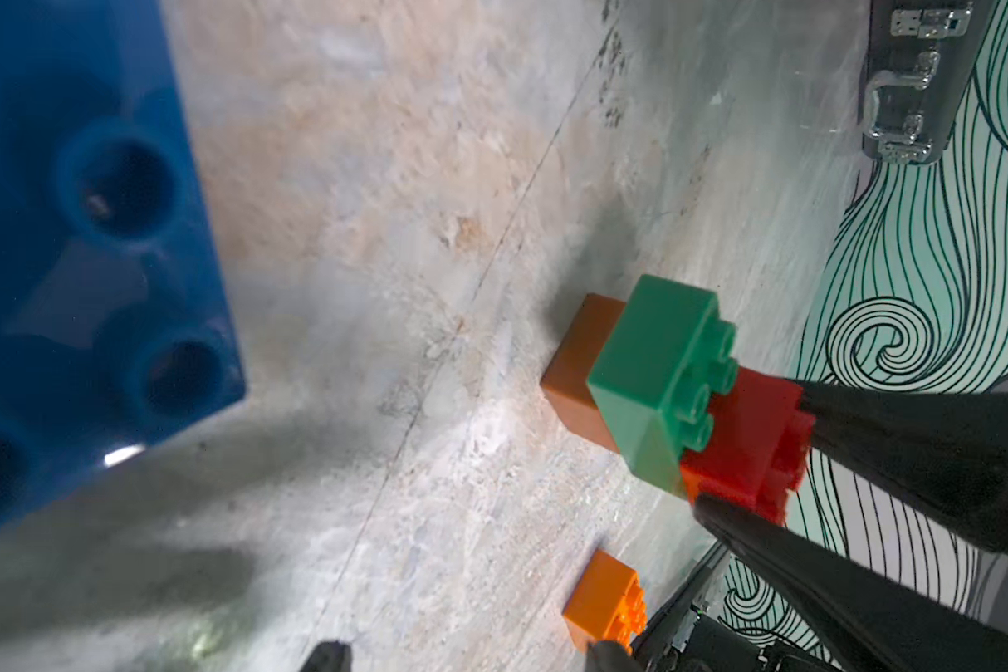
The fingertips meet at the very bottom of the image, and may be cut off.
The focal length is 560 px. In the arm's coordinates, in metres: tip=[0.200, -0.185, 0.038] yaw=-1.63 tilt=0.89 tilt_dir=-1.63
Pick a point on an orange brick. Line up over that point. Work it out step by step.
Orange brick: at (607, 612)
Spot straight below the gripper: (345, 563)
Gap right in the image ≈ 0.113 m
Gap up in the image ≈ -0.111 m
Image right, in the arm's axes = (cos(yaw), sin(yaw)) = (cos(-1.63), sin(-1.63)) = (-0.059, -0.998)
Image up, in the arm's axes = (-sin(yaw), cos(yaw)) = (0.998, -0.059)
Move = gap right * image right + gap up * image up = 0.113 * (-0.059, -0.998) + (-0.111) * (0.998, -0.059) = (-0.117, -0.106) m
Target = tip + move = (0.200, -0.185) + (-0.117, -0.106) = (0.083, -0.291) m
Distance to move = sqrt((-0.117)^2 + (-0.106)^2) = 0.158 m
Lined up already (within 0.02 m)? 0.158 >= 0.02, so no
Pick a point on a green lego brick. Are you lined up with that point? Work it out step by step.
Green lego brick: at (657, 373)
Spot straight below the gripper: (345, 563)
Gap right in the image ≈ 0.068 m
Gap up in the image ≈ 0.023 m
Image right, in the arm's axes = (cos(yaw), sin(yaw)) = (cos(-1.63), sin(-1.63)) = (-0.059, -0.998)
Image up, in the arm's axes = (-sin(yaw), cos(yaw)) = (0.998, -0.059)
Move = gap right * image right + gap up * image up = 0.068 * (-0.059, -0.998) + 0.023 * (0.998, -0.059) = (0.019, -0.069) m
Target = tip + move = (0.200, -0.185) + (0.019, -0.069) = (0.219, -0.254) m
Distance to move = sqrt(0.019^2 + (-0.069)^2) = 0.072 m
Lined up (within 0.02 m)? 0.072 >= 0.02, so no
